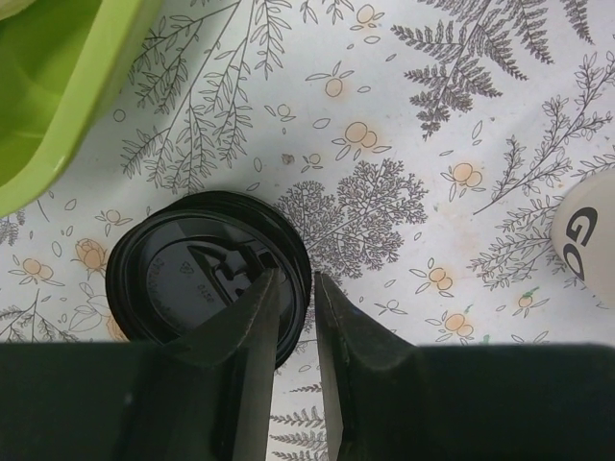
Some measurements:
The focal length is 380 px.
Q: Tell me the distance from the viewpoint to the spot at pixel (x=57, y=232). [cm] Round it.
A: ~21 cm
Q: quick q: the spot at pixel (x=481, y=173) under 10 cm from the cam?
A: No
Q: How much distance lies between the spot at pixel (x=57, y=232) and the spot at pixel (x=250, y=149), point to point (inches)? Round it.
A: ~5 in
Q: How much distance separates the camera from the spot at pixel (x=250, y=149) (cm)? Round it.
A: ~19 cm
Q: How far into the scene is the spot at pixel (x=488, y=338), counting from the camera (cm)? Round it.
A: ~24 cm
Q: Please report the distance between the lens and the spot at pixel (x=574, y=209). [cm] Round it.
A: ~19 cm
